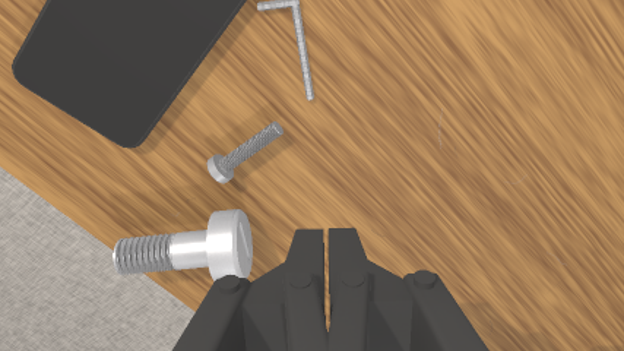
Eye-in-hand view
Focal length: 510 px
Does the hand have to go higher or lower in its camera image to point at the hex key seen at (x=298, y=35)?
up
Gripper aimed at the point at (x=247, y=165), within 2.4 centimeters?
no
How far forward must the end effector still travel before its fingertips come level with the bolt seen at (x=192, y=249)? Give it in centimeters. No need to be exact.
11 centimeters
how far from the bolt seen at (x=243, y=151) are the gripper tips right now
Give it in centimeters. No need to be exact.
13 centimeters
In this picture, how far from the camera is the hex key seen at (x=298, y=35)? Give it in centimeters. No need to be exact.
24 centimeters
